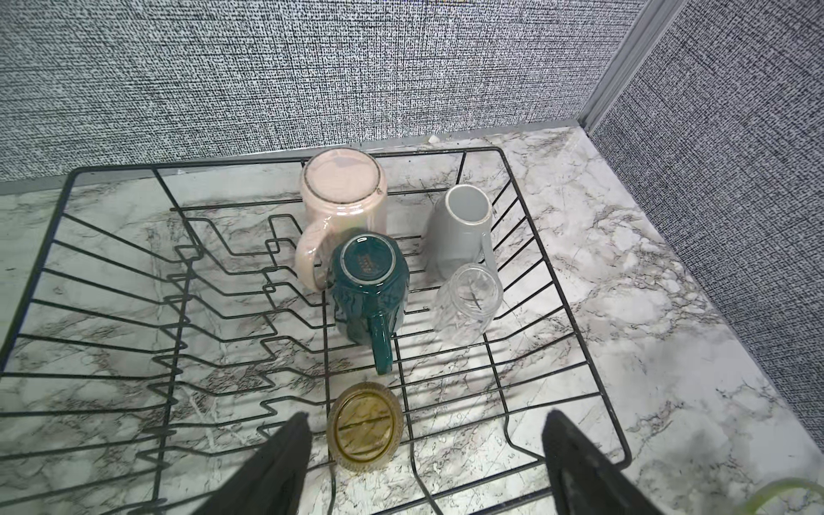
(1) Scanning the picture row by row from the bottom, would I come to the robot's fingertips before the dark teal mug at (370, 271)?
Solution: Yes.
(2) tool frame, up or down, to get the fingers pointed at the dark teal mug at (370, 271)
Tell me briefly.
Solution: It's down.
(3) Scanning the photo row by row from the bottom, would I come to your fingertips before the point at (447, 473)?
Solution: No.
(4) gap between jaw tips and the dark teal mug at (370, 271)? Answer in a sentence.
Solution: Distance from the claw tips to the dark teal mug at (370, 271) is estimated at 16.1 cm.
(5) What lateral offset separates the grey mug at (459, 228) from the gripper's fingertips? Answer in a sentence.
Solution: The left/right displacement of the grey mug at (459, 228) relative to the tool tip is 4.0 cm right.
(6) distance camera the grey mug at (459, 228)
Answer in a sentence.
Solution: The distance from the camera to the grey mug at (459, 228) is 29.7 cm.
